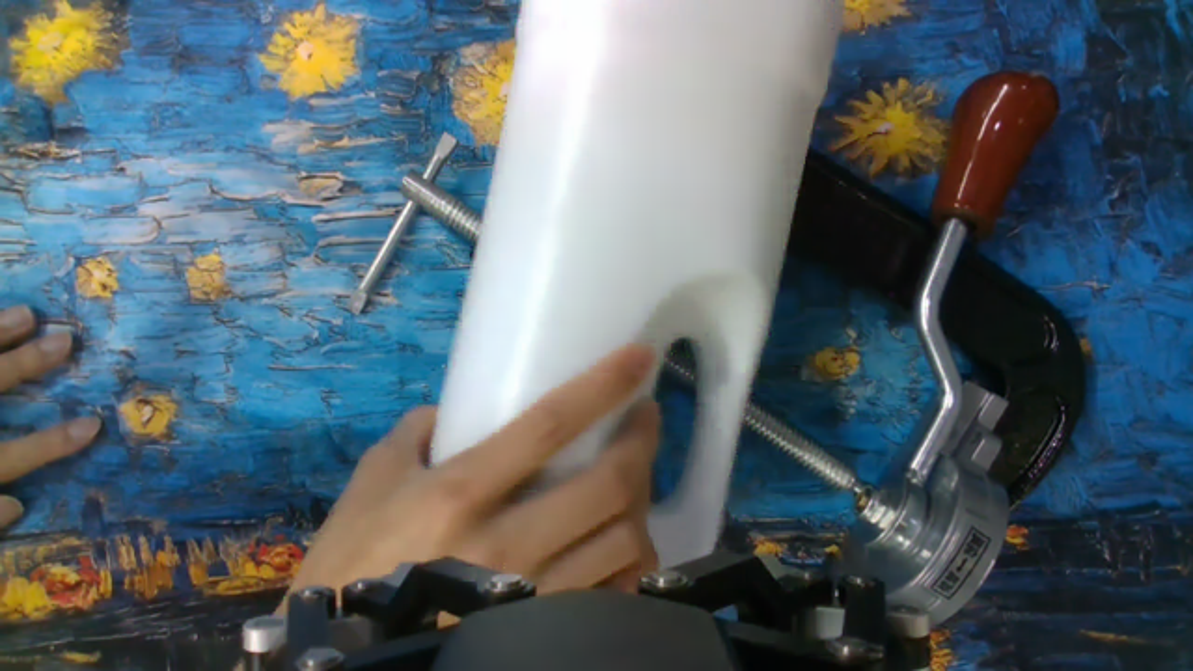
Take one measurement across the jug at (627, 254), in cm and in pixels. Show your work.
Physical size ≈ 10.5 cm
Edges: (486, 223), (775, 288)
Size in pixels = √((775 − 486)² + (288 − 223)²) = 296 px
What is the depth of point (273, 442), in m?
0.414
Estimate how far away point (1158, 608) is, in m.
0.422
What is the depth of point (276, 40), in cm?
41.9
